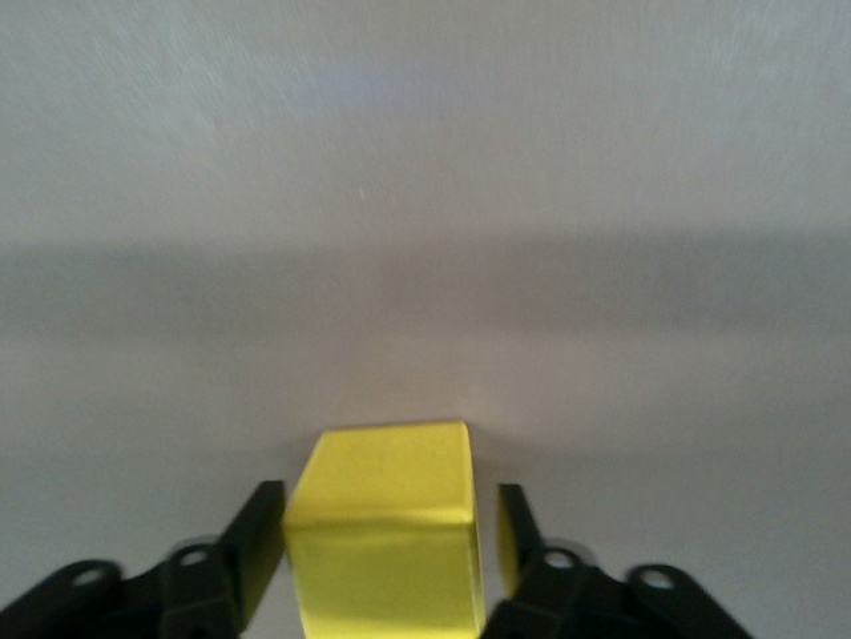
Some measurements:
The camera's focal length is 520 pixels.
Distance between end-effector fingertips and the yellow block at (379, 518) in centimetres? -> About 3.3 centimeters.
